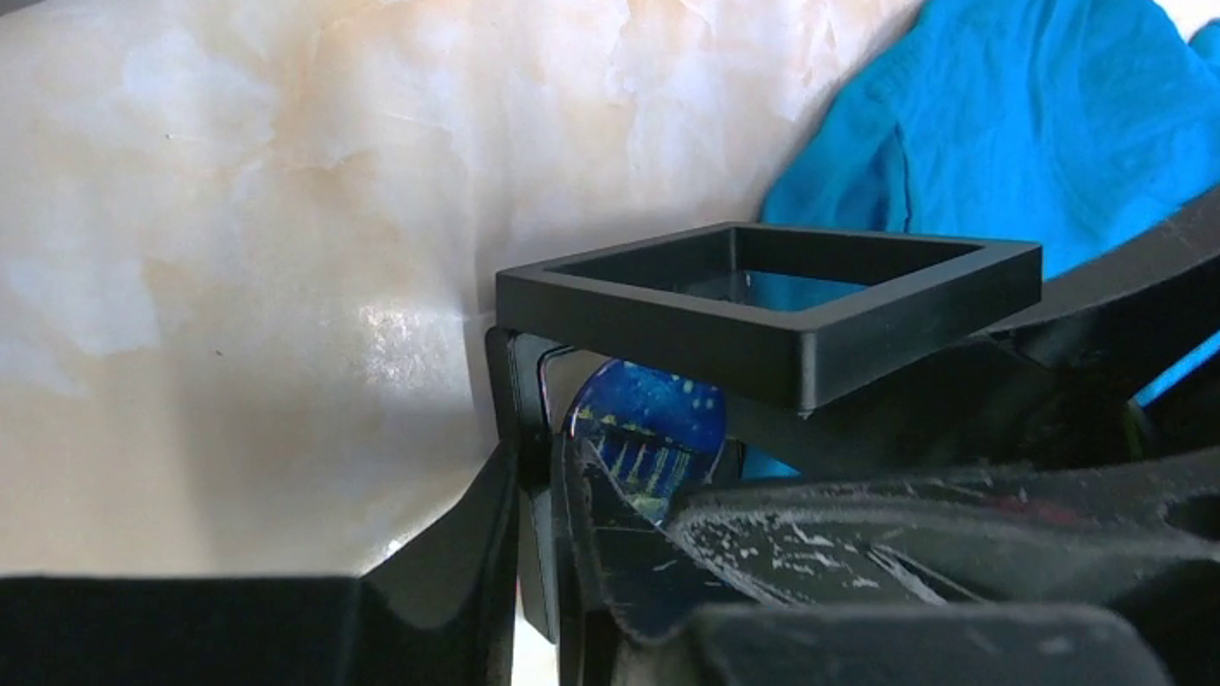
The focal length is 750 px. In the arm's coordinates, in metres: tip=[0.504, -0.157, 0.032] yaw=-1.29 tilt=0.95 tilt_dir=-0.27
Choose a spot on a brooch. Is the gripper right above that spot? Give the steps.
Brooch: pixel (647, 431)
Where the gripper would land: (544, 458)
Error right in the picture ~ 0.023 m
Error up in the picture ~ 0.004 m
Picture right, in the arm's axes = (cos(yaw), sin(yaw)) = (cos(-1.29), sin(-1.29)) = (0.277, -0.961)
Picture up, in the arm's axes = (-sin(yaw), cos(yaw)) = (0.961, 0.277)
Move = error right * picture right + error up * picture up = 0.023 * (0.277, -0.961) + 0.004 * (0.961, 0.277) = (0.010, -0.021) m
Goal = tip + move = (0.504, -0.157) + (0.010, -0.021) = (0.514, -0.178) m
Distance to move = sqrt(0.010**2 + (-0.021)**2) = 0.023 m
Lined up (within 0.02 m)? 0.023 >= 0.02, so no
